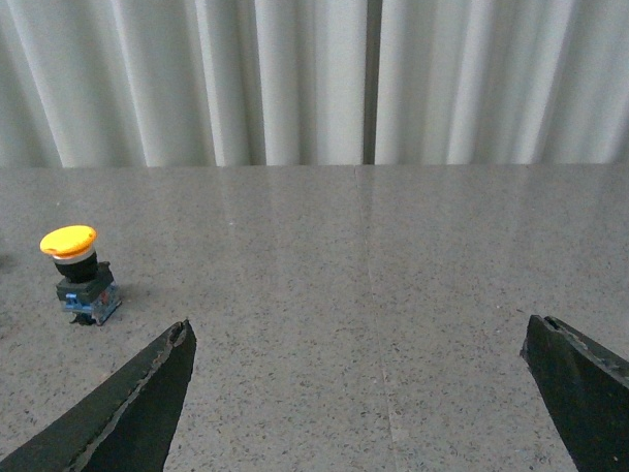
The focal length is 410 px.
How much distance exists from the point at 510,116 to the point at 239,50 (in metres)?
0.44

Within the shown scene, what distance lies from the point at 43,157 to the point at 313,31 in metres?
0.51

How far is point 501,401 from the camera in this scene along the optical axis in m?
0.27

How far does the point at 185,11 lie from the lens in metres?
0.61

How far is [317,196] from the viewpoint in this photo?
554 millimetres

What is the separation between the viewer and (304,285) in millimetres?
383

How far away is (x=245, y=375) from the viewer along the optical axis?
291 millimetres

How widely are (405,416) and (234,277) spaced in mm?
205

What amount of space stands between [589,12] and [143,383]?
0.74 meters

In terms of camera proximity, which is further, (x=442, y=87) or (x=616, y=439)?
(x=442, y=87)

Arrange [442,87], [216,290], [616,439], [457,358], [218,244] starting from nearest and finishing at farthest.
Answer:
[616,439]
[457,358]
[216,290]
[218,244]
[442,87]

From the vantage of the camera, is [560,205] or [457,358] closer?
[457,358]

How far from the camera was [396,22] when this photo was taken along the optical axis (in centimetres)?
57.1

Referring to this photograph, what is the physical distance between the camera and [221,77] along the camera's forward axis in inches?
24.23

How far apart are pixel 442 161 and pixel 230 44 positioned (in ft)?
1.25

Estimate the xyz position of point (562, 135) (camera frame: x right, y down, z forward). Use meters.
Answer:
(0.407, -0.164, 0.670)

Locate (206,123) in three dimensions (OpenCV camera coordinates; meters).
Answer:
(-0.182, -0.189, 0.689)

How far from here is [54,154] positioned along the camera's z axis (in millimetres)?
697

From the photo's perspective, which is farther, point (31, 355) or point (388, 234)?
point (388, 234)

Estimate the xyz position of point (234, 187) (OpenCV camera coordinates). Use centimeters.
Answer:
(-11.3, -6.9, 58.5)

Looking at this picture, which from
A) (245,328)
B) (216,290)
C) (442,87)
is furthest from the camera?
(442,87)

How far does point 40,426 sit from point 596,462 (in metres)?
0.30

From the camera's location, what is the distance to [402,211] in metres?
0.51
